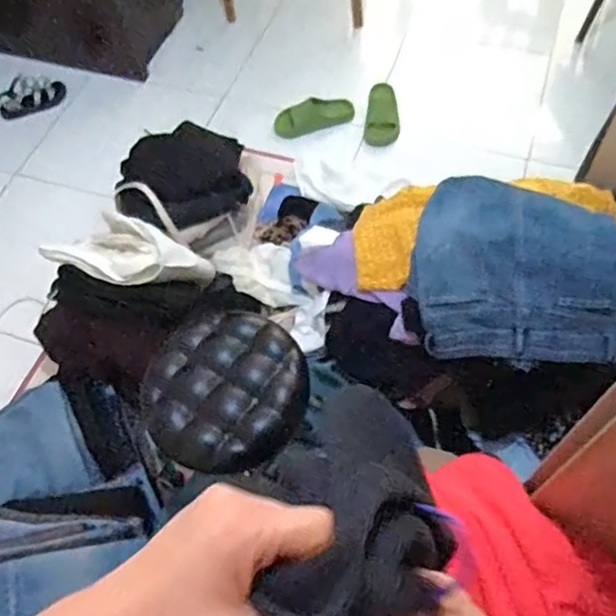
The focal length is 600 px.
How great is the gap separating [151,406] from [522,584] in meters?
0.700

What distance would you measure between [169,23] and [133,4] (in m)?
0.173

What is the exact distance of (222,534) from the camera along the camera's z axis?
27.0 centimetres

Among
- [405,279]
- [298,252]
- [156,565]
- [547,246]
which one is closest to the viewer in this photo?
[156,565]

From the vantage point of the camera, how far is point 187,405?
3.609 feet

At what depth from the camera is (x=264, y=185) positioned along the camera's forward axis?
167.3 cm

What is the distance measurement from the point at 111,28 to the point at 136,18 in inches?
3.84

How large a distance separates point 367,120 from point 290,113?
22.9cm

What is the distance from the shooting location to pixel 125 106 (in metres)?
1.866

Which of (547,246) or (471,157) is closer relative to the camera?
(547,246)

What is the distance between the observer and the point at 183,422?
1095mm

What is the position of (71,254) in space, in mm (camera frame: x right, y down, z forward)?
(-534, -120, 1349)

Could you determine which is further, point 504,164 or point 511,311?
point 504,164

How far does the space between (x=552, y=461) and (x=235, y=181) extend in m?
1.023

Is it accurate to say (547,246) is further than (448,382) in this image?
No

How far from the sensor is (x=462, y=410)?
128.9cm

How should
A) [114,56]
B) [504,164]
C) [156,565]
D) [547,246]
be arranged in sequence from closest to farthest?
[156,565], [547,246], [504,164], [114,56]

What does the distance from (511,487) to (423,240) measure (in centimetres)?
48.8

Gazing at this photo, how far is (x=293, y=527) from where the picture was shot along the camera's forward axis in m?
0.269

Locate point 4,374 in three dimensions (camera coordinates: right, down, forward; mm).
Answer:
(-785, 173, 1549)

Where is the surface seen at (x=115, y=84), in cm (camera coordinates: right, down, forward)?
(-61.2, -71.0, 190.4)

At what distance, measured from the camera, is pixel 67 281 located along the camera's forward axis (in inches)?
53.33

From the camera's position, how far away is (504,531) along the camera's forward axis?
93.1 cm
